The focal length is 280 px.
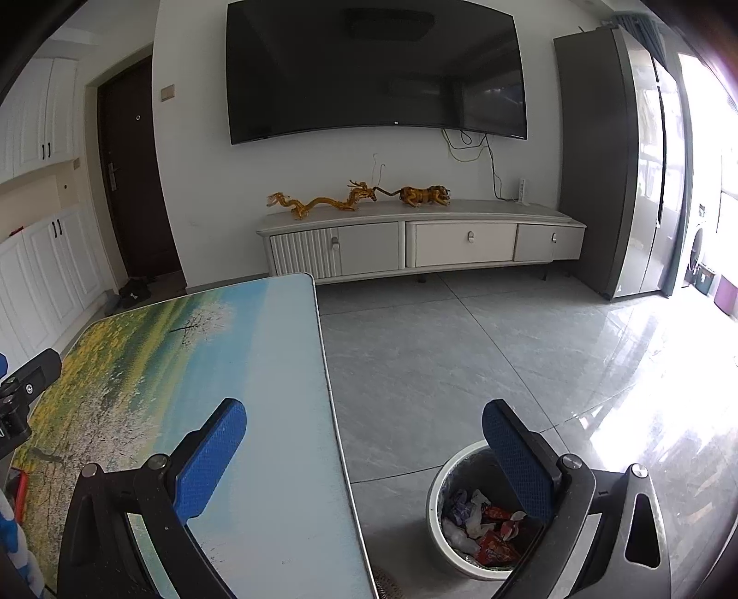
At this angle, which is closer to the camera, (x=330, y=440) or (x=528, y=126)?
(x=330, y=440)

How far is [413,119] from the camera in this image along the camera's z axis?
3.609 feet

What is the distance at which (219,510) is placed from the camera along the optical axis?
169mm

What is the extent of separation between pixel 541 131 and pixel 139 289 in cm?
295.8

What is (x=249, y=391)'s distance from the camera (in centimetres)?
28.2

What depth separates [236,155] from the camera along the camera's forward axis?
1111mm

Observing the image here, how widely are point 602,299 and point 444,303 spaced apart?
105.3 centimetres

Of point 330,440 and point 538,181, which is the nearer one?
point 330,440

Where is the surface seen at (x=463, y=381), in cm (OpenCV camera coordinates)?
(32.7, 19.9, 88.5)

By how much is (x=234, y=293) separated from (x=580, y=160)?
6.446ft

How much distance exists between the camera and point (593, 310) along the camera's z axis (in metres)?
1.18

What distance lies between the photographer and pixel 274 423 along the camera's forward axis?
24.7cm

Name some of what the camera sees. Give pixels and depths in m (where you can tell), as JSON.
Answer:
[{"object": "large TV", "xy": [373, 69]}, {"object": "low TV cabinet", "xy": [415, 240], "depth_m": 1.229}, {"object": "white round trash bin", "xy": [436, 502], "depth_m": 0.337}, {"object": "grey fridge", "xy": [613, 161]}]

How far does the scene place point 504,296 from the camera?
132.2 cm

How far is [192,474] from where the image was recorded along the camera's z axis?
0.06 m

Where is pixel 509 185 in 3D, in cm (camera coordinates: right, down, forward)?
(86.4, -81.1, 139.7)

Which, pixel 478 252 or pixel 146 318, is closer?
pixel 146 318

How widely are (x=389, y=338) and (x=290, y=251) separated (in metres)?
0.56
